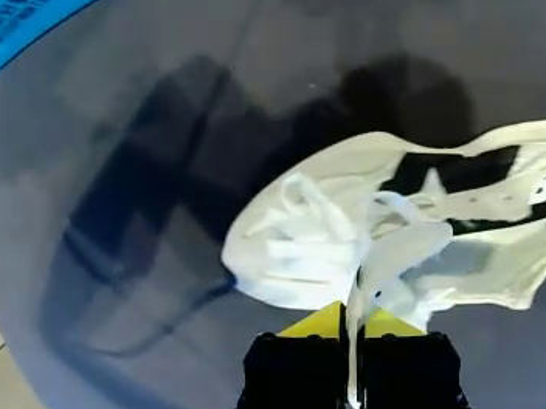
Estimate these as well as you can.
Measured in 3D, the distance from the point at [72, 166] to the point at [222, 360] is 250mm.
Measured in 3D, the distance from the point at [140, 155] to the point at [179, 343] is 194mm.
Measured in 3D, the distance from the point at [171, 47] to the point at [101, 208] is 168mm.
